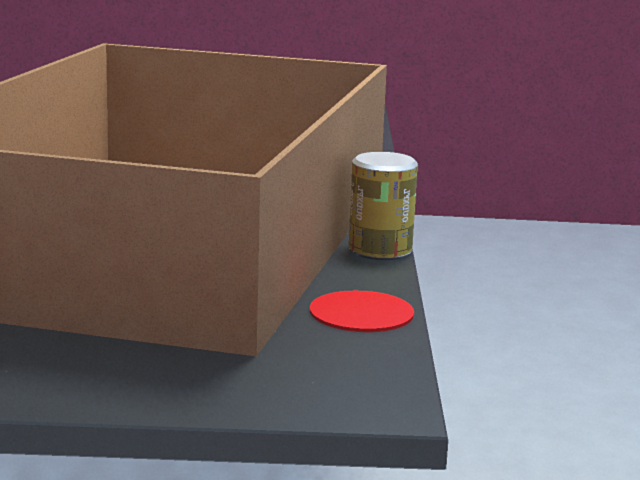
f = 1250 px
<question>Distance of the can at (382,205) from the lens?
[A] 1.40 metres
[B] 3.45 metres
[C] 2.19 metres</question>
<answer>[A] 1.40 metres</answer>
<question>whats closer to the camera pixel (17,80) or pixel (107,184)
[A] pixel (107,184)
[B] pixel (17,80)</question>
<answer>[A] pixel (107,184)</answer>
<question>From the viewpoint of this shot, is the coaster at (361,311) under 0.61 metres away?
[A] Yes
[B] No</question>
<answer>[B] No</answer>
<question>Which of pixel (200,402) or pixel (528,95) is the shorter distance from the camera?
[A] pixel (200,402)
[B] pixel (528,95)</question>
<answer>[A] pixel (200,402)</answer>
